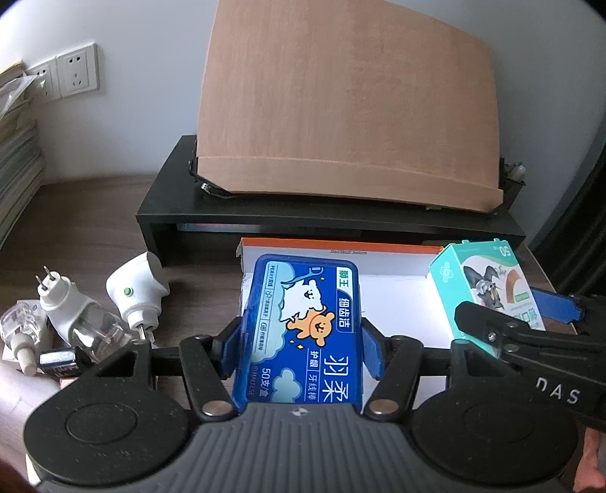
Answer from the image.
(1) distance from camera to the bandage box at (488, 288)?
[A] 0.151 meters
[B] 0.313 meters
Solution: A
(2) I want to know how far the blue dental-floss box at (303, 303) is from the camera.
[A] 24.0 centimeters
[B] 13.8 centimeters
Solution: B
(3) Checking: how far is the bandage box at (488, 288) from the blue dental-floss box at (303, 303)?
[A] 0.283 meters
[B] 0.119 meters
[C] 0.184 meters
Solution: B
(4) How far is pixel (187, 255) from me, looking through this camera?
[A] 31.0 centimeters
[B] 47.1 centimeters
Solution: A
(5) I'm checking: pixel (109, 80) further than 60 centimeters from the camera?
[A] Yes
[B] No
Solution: B
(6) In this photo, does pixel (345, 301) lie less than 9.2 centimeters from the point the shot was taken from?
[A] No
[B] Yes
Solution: A
